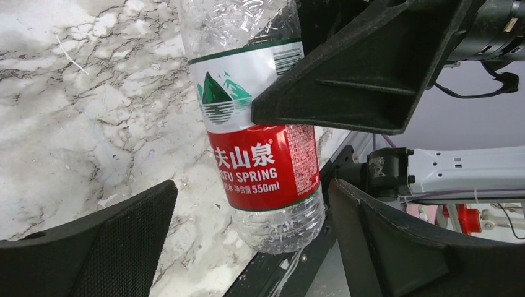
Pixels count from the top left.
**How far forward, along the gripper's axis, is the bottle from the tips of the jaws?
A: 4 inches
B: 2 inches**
B

